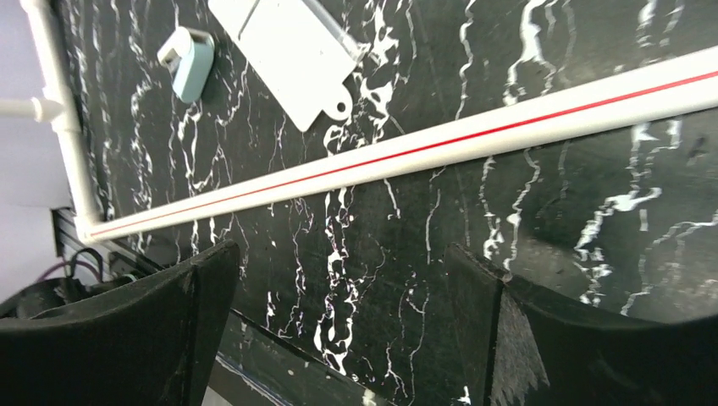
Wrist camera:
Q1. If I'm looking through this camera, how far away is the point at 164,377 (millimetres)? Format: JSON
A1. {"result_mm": 91}

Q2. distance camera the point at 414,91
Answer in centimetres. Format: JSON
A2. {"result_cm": 24.7}

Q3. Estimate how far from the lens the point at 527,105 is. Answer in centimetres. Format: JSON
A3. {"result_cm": 19.3}

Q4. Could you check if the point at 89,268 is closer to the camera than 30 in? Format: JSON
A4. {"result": true}

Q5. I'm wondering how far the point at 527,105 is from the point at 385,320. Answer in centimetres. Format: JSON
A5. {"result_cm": 18.7}

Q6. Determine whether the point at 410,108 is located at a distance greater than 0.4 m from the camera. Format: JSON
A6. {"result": false}

